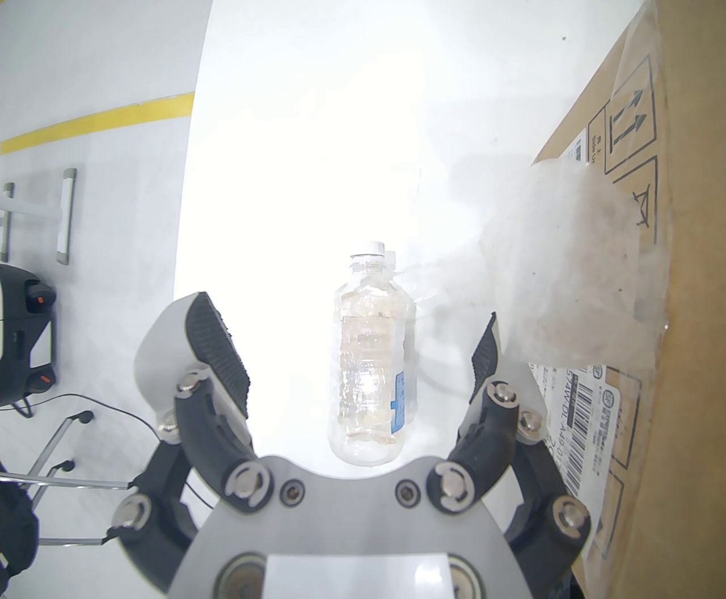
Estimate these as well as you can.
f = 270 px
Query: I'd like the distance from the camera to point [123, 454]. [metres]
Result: Roughly 1.172 metres from the viewpoint.
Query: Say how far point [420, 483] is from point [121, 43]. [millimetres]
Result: Estimated: 1997 millimetres.
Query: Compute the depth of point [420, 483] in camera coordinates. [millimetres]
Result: That's 59 millimetres.
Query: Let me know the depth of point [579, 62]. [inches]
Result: Point [579, 62] sits about 8.2 inches away.
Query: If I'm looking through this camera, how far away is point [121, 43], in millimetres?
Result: Estimated at 1129 millimetres.
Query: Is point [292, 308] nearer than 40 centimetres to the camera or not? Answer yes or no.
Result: yes
